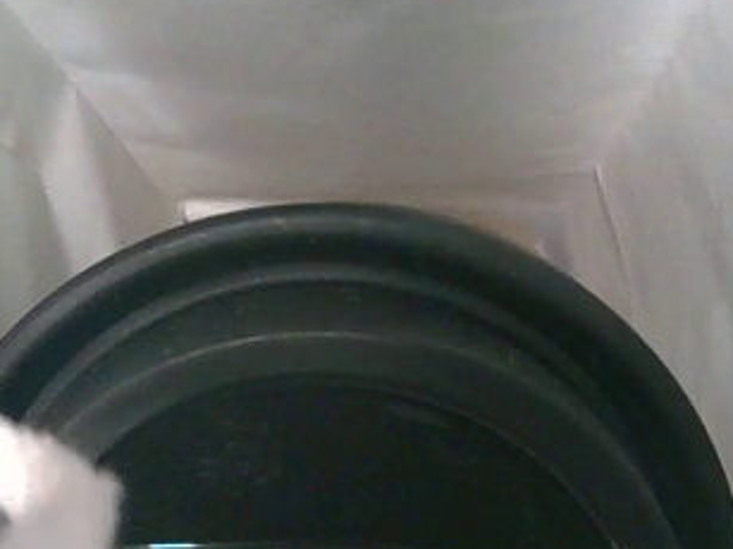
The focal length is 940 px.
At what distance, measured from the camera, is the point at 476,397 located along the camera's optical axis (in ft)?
0.26

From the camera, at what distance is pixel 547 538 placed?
82mm

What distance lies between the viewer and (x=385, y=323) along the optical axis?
0.08 metres

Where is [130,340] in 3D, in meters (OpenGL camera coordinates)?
(-0.022, -0.006, -0.086)

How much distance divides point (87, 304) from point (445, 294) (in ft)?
0.11

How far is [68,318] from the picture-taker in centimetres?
8.8

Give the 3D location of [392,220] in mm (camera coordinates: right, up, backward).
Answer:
(2, 5, -88)

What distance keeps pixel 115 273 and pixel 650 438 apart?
56mm

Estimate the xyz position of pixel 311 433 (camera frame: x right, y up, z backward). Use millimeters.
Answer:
(-5, -14, -80)

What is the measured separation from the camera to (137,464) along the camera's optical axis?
0.262 ft

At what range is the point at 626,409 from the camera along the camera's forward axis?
0.10 m

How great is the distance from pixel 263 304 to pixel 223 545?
22mm

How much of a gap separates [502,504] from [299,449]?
1.8cm

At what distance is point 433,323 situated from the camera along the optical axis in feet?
0.27

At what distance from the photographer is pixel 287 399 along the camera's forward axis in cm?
8.0

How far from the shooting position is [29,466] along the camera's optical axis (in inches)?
3.07
